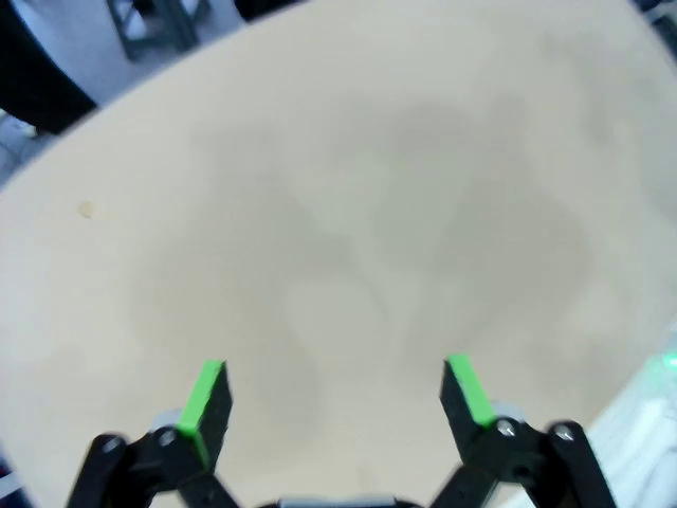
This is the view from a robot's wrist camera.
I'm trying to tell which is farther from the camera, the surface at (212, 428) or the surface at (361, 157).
the surface at (361, 157)
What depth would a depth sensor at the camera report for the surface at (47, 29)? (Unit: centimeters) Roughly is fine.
The camera is 121 centimeters from the surface at (47, 29).
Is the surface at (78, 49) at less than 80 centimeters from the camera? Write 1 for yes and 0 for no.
0
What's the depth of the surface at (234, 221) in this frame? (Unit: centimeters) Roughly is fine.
34 centimeters.
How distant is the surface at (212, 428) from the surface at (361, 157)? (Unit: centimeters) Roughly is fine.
They're about 30 centimeters apart.
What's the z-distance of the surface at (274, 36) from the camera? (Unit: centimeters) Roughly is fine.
The depth is 37 centimeters.
